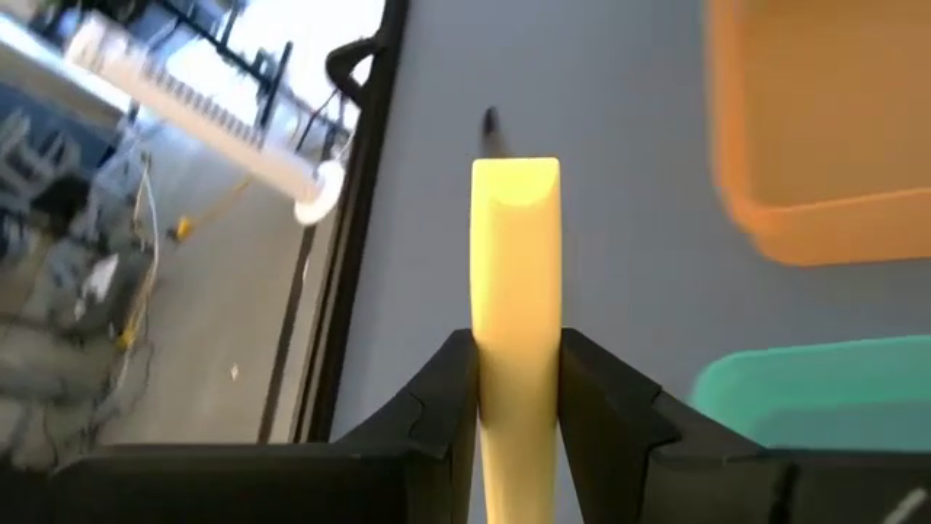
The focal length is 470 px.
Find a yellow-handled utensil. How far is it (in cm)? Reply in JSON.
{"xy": [518, 249], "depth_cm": 9.7}
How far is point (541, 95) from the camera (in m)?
0.332
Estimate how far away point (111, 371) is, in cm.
252.3
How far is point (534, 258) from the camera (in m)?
0.097
